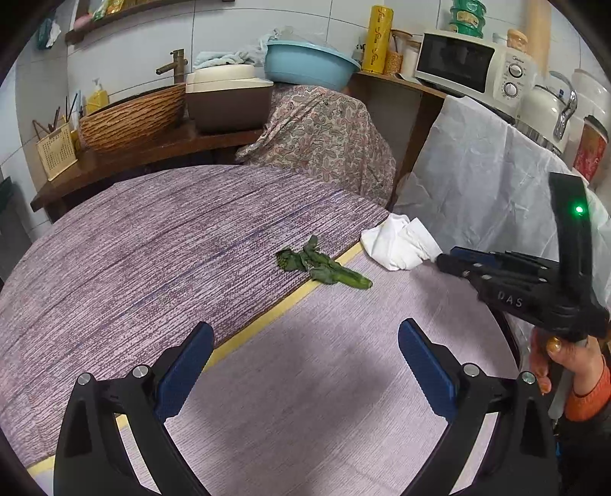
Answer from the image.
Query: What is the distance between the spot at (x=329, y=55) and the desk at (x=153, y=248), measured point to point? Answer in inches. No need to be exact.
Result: about 27 in
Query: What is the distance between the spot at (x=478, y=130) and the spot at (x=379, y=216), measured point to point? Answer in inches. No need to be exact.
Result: about 18 in
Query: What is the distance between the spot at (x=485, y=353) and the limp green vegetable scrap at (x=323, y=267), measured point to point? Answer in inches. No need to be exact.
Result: about 8 in
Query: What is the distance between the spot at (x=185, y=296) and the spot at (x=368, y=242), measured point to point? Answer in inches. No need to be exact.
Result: about 8 in
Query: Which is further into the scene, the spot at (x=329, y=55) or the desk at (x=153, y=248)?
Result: the spot at (x=329, y=55)
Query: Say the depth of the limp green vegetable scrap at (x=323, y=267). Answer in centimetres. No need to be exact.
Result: about 23 cm
